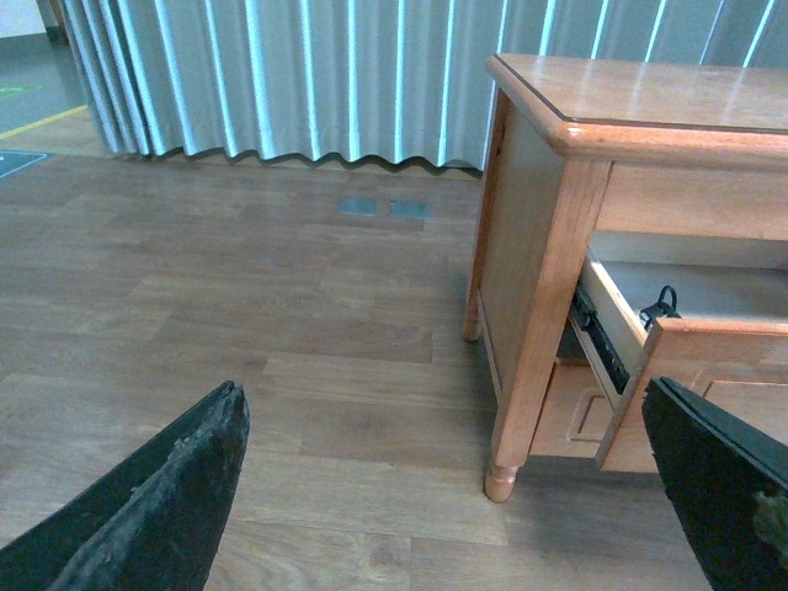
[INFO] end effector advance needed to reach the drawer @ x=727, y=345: 17.8 centimetres
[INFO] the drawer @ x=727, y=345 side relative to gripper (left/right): right
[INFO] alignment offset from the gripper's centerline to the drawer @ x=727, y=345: right 20.4 centimetres, down 11.3 centimetres
